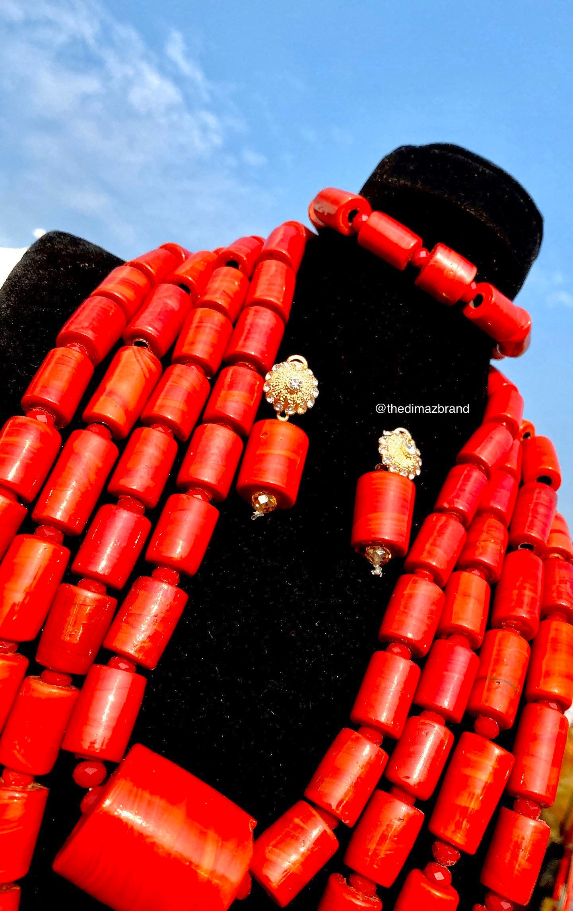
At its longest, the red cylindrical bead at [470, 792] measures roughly 1.0 inches.
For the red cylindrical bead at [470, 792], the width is 0.5 inches.
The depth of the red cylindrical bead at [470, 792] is 7.6 inches.
